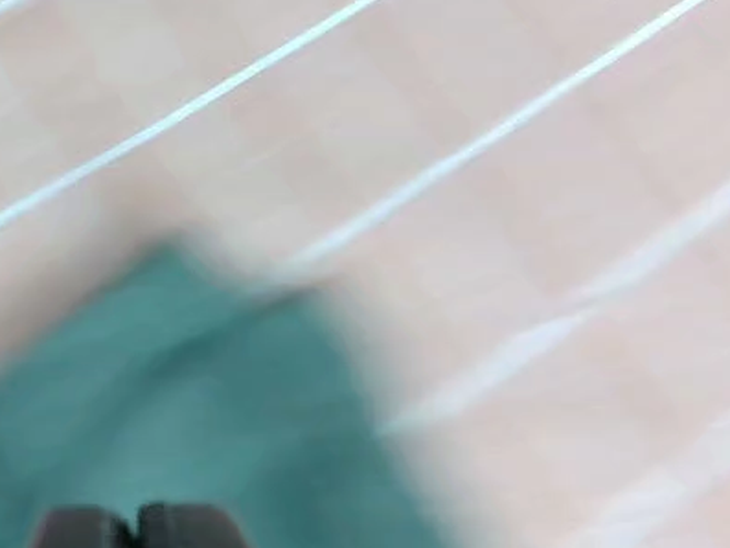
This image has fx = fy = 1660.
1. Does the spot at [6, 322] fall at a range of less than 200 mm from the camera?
no
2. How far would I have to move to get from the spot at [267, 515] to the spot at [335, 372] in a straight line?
About 39 mm apart.
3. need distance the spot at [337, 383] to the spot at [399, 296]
Looks like 36 mm.
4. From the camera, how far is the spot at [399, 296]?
Estimated at 412 mm.
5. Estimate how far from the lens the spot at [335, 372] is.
Around 386 mm.
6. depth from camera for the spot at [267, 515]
365 mm or so.
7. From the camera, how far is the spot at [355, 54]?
I'd estimate 432 mm.
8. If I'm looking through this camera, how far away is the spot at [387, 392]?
Depth: 396 mm.
